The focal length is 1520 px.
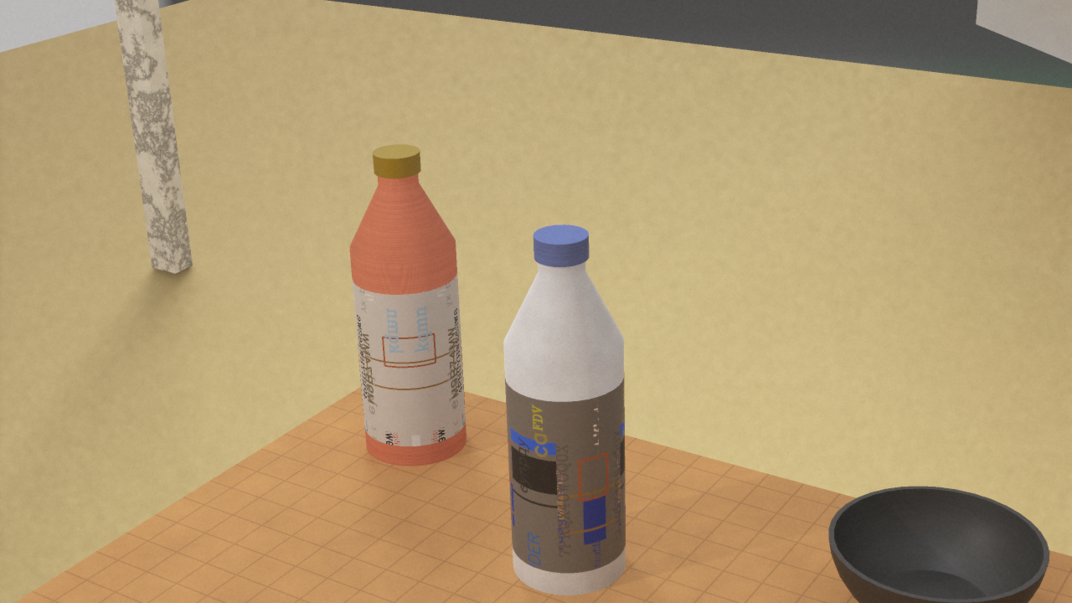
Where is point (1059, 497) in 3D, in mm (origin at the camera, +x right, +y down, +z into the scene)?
(902, 337, 2614)

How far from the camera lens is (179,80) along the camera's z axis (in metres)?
5.360

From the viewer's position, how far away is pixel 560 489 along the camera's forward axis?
2.760ft

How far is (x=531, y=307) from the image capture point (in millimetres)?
821

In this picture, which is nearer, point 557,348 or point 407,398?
point 557,348

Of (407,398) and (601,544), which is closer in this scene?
(601,544)

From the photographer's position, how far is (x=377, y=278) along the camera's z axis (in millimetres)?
961

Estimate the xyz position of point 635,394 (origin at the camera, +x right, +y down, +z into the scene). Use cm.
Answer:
(19.8, 18.4, 302.1)

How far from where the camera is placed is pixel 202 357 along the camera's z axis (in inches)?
127.64

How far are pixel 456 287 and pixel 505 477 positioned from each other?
0.423ft

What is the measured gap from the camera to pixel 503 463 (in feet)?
3.318

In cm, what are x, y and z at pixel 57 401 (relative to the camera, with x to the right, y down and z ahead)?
(-96.9, 20.3, 306.9)

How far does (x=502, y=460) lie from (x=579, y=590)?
166 millimetres

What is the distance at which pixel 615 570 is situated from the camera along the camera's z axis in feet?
2.877

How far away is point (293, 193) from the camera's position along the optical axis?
4.209 meters

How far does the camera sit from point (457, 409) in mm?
1016

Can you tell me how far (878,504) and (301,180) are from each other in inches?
140.45

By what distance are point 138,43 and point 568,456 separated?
9.410 feet

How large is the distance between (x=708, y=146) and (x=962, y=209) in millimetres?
841

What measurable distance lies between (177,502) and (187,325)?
8.152 ft
